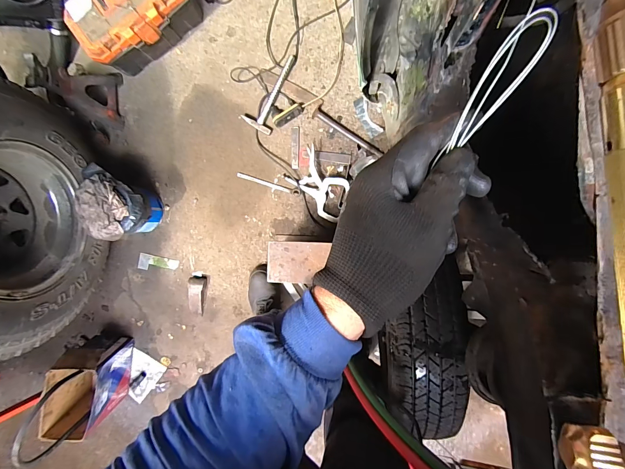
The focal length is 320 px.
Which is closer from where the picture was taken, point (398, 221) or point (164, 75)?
point (398, 221)

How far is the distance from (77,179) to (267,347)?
3.756 ft

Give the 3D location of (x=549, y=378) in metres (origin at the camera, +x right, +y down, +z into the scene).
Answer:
(0.186, 0.113, 0.249)

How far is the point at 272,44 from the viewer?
116.4 centimetres

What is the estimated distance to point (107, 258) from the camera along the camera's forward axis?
1.21 m

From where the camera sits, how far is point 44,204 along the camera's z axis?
103.5cm

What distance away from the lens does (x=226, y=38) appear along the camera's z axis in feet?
3.87

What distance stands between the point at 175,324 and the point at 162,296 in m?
0.12

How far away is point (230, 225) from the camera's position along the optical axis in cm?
121.0

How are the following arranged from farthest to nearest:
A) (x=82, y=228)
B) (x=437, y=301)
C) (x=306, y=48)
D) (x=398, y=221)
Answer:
(x=306, y=48) → (x=82, y=228) → (x=437, y=301) → (x=398, y=221)

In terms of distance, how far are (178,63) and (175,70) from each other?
0.03 metres

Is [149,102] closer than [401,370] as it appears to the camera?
No

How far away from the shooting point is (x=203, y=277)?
4.008 feet

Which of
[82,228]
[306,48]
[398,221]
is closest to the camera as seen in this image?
[398,221]

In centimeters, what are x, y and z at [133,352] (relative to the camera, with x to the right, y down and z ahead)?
(-70.3, 46.5, 124.9)

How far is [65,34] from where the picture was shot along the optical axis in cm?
118.0

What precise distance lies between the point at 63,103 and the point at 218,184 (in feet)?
1.95

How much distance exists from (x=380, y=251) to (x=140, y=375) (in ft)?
4.53

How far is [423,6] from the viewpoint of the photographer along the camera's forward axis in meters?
0.35

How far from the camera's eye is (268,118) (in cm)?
116.9

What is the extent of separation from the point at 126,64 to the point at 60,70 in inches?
7.94

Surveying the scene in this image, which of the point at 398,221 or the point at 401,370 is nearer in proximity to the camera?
the point at 398,221

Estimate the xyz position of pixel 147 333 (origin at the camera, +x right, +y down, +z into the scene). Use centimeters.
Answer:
(-65.6, 39.5, 126.3)
